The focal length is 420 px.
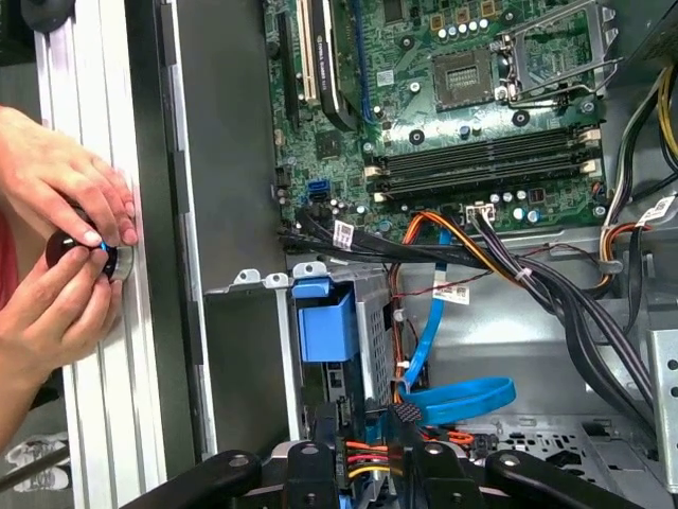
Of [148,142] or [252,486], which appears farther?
[148,142]

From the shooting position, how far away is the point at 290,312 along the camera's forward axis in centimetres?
21.5

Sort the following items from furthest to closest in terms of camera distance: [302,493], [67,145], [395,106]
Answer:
[67,145] > [395,106] > [302,493]

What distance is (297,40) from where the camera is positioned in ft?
1.162

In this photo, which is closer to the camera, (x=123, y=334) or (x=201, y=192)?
(x=201, y=192)

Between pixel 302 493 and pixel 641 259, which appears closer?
pixel 302 493

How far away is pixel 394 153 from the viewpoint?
1.091 feet

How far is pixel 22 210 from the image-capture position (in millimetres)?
425

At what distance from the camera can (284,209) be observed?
0.360 metres

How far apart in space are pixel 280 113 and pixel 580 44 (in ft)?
0.760

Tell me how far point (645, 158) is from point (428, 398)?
9.51 inches

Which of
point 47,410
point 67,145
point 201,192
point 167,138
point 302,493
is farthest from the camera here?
point 47,410

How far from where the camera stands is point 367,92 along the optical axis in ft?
1.103

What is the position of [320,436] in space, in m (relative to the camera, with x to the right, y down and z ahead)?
(-0.005, 0.055, 0.129)

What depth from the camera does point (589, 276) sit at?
29.8 centimetres

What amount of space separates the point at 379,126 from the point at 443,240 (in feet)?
0.370

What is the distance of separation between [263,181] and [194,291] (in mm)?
141

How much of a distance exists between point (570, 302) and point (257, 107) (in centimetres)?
26.5

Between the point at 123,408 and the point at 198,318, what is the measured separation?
30.5 cm

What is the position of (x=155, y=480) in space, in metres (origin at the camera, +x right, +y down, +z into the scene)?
(-0.187, 0.229, 0.429)

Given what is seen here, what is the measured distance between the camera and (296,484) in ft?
0.313

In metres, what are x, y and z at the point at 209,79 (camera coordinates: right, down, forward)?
(-0.077, -0.110, 0.255)

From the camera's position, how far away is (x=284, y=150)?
1.184ft
